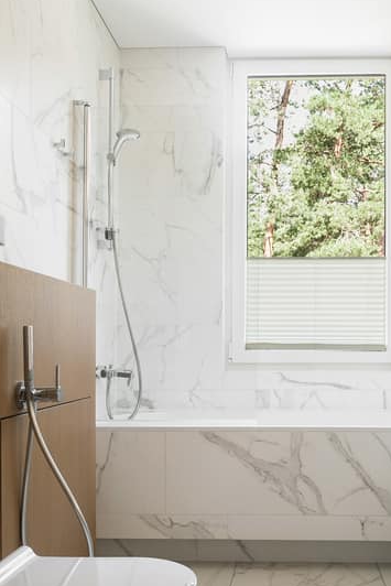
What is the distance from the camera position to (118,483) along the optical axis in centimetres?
260

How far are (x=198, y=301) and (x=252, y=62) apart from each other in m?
1.26

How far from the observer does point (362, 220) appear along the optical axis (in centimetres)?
346

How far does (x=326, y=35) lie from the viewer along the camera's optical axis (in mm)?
3290

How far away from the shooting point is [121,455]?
2.60 metres

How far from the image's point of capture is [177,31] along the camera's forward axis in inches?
132

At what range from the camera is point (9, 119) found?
2.21 m

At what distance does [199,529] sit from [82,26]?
208cm

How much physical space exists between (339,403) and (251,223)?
1.03 m

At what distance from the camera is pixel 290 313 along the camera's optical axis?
3467mm

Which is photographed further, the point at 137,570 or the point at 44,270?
the point at 44,270

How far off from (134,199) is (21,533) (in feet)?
7.52

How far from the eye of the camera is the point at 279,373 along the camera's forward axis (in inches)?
133

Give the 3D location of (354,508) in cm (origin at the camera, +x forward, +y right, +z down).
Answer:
(249, 60, 82)

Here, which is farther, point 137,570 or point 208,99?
point 208,99

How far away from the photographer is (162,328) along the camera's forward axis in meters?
3.42

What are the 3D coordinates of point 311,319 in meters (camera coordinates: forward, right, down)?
(3.45, 0.59, 0.14)

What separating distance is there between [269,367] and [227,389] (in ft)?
0.79

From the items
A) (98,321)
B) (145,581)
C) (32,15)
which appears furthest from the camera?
(98,321)

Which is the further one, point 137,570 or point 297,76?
point 297,76

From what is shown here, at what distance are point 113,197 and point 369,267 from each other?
4.28 feet

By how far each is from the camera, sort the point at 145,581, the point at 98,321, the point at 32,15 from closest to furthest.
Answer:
1. the point at 145,581
2. the point at 32,15
3. the point at 98,321

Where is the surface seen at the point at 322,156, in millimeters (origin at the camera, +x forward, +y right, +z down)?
(3525, 652, -690)
